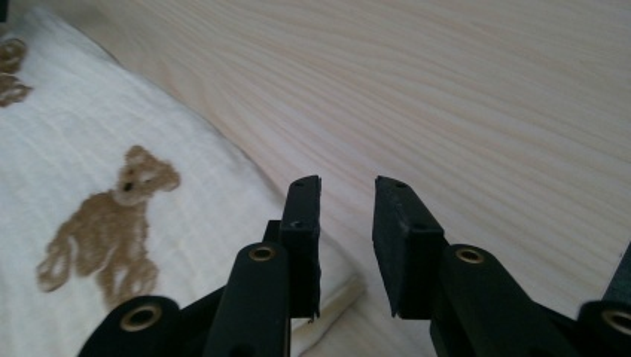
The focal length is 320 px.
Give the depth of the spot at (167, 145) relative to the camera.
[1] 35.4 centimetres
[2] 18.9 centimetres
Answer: [2] 18.9 centimetres
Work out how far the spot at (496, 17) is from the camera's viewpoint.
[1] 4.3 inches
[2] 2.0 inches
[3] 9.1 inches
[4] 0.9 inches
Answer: [3] 9.1 inches
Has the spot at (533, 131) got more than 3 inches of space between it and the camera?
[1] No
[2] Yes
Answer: [2] Yes
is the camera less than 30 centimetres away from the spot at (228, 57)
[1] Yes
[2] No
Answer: [1] Yes
